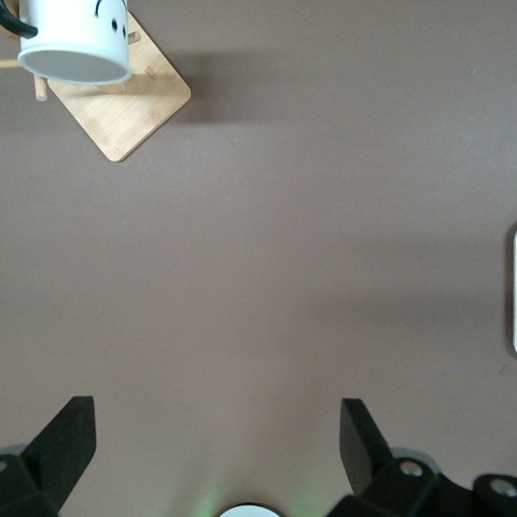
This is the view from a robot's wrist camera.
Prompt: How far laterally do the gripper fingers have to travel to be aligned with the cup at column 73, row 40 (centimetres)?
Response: It's 12.5 cm to the left.

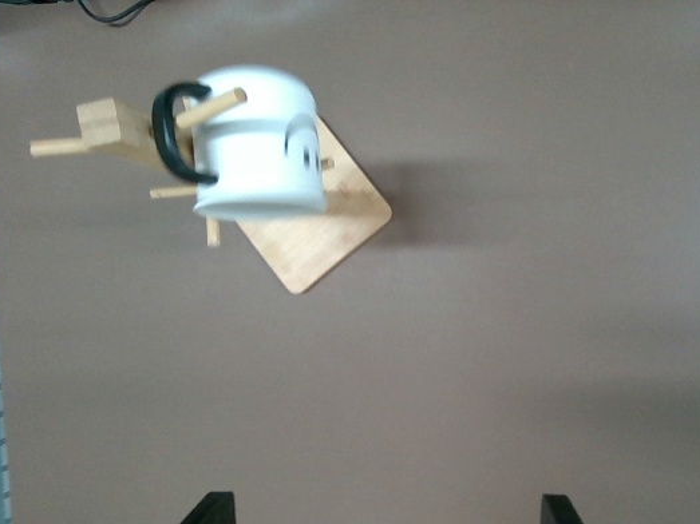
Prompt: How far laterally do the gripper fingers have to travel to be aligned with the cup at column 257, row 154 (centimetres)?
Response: It's 9.4 cm to the left.

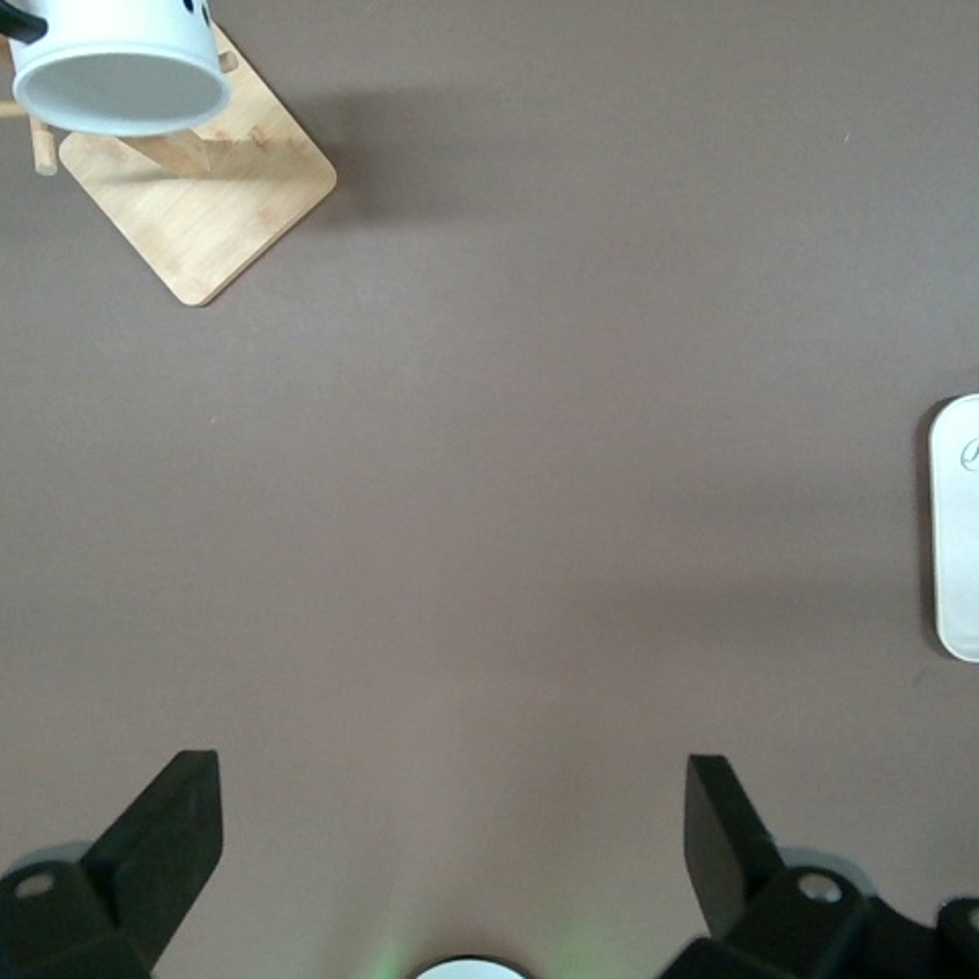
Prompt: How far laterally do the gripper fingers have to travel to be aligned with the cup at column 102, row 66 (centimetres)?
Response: It's 16.2 cm to the left.

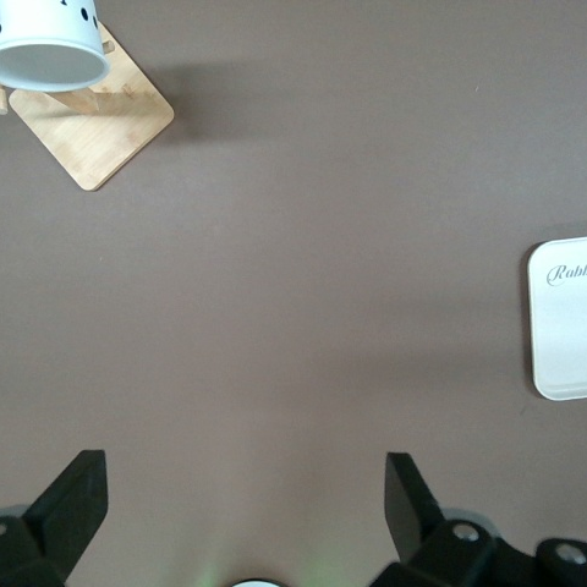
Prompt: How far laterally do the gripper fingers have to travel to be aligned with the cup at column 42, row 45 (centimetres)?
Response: It's 15.8 cm to the left.

